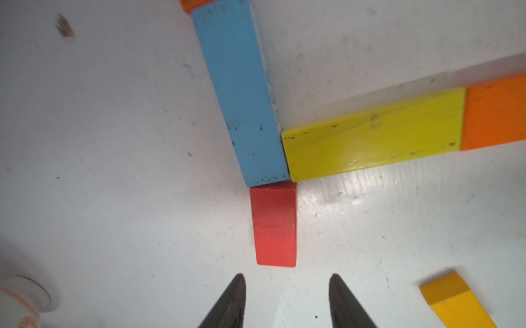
required jaw opening for the red block at column 272, row 198 (inches): 1.1
the yellow block at column 409, row 129 - width (inches): 1.1
nearer to lens (the red block at column 272, row 198 / the yellow block at column 409, row 129): yellow block
